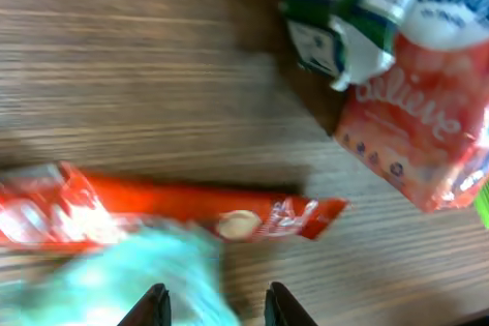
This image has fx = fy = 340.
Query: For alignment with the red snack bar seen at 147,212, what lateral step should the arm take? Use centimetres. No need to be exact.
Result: About 3 cm to the left, I think.
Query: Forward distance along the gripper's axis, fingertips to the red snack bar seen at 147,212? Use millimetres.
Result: Roughly 42 mm ahead of the tips.
